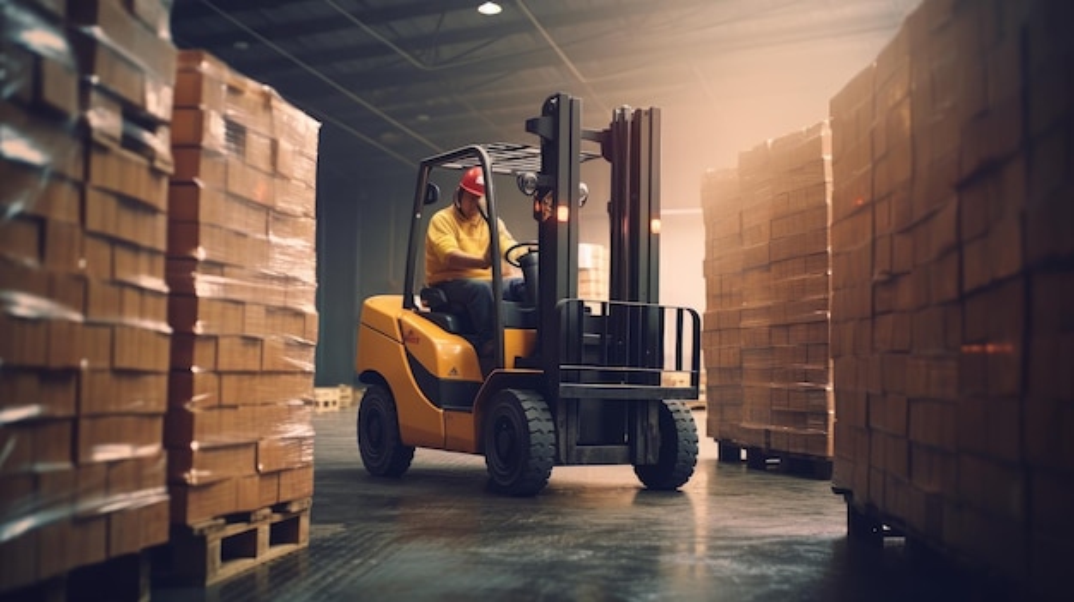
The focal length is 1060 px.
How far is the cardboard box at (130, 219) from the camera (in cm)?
277.7
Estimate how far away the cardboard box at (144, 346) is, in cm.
286.1
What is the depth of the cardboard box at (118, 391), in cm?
278.7
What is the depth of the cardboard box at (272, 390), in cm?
372.3
